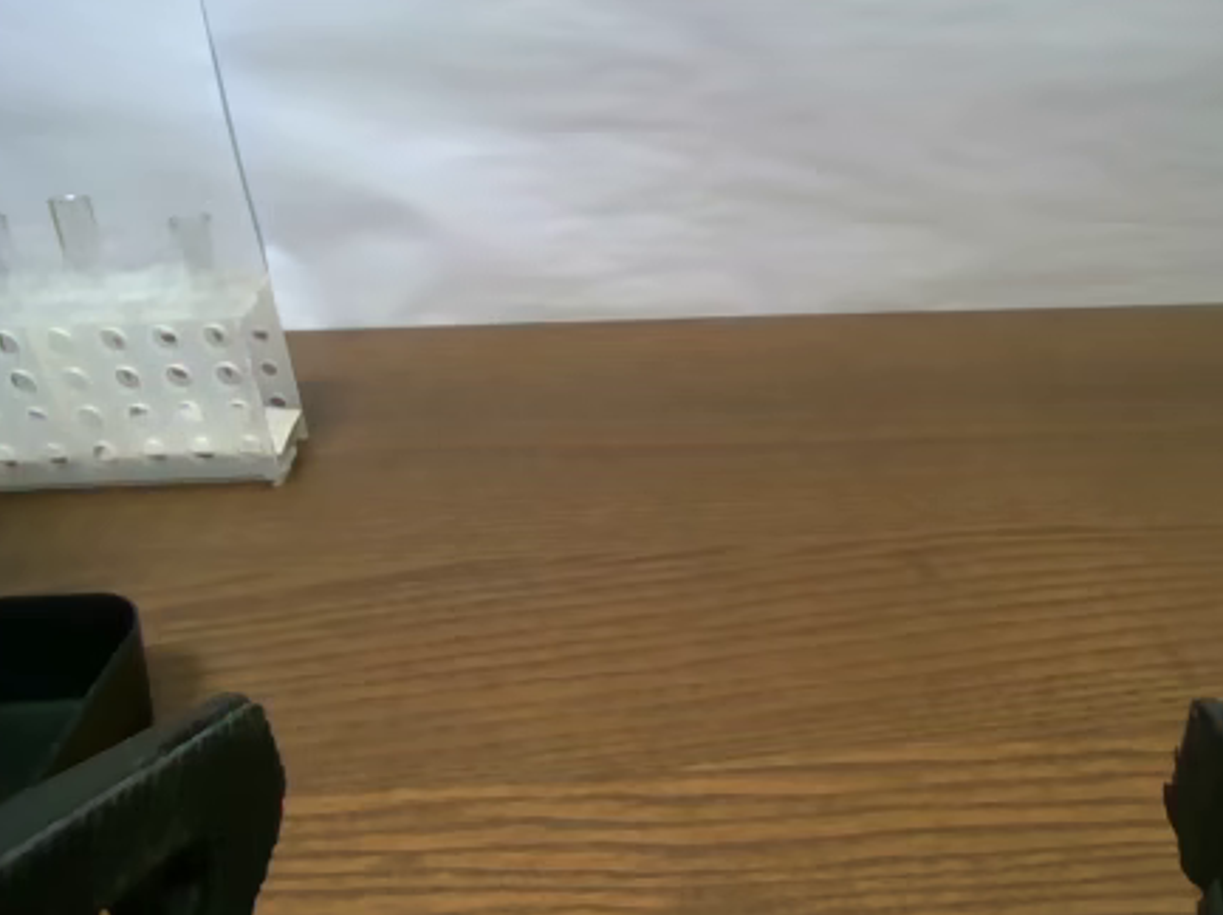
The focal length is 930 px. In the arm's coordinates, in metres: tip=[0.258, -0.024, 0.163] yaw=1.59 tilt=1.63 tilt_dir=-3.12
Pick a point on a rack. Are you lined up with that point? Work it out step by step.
Rack: at (63, 382)
Where the gripper would land if lowered vertically: below the picture
Offset right in the picture ≈ -0.317 m
Offset up in the picture ≈ 0.284 m
Picture right, in the arm's axes = (cos(yaw), sin(yaw)) = (cos(1.59), sin(1.59)) = (-0.019, 1.000)
Picture up, in the arm's axes = (-sin(yaw), cos(yaw)) = (-1.000, -0.019)
Move = offset right × picture right + offset up × picture up = -0.317 × (-0.019, 1.000) + 0.284 × (-1.000, -0.019) = (-0.278, -0.322) m
Target = tip + move = (0.258, -0.024) + (-0.278, -0.322) = (-0.020, -0.346) m
Distance to move = √((-0.278)² + (-0.322)²) = 0.425 m
Lined up (within 0.02 m)? 0.425 ≥ 0.02, so no
